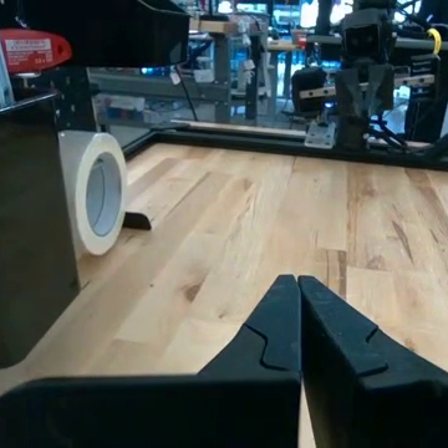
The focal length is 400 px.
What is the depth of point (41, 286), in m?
0.229
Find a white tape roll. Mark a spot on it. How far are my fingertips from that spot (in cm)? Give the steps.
Where the fingertips would meet: at (305, 298), depth ≈ 11.0 cm
White tape roll: at (92, 157), depth ≈ 35.3 cm
Ahead = object depth - fingertip depth = 35.3 - 11.0 = 24.3 cm
Right of the fingertips ≈ -16.5 cm
Down from the fingertips ≈ -8.1 cm
Distance = sqrt(ahead^2 + right^2 + down^2) = sqrt(24.3^2 + (-16.5)^2 + (-8.1)^2) = 30.5 cm
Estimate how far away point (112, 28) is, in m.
0.288
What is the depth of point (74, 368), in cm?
27.7
